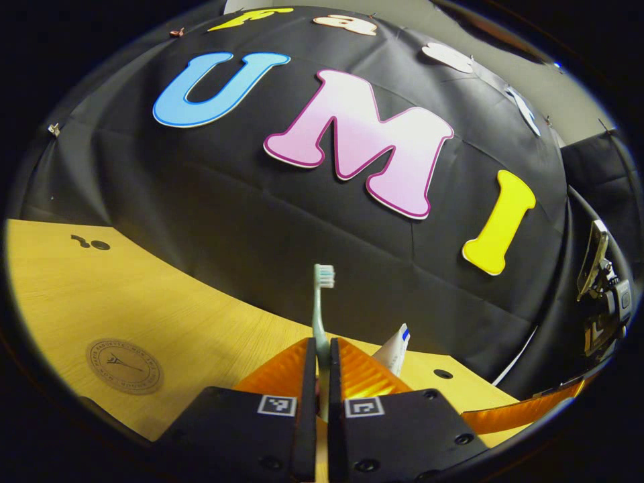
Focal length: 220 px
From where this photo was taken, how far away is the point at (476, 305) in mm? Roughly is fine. 448mm
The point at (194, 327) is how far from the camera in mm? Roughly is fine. 273mm
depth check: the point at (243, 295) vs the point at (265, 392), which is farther the point at (243, 295)
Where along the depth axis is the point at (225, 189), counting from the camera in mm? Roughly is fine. 392mm
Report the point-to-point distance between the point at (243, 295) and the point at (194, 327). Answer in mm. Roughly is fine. 182mm
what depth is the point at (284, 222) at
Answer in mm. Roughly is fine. 409mm
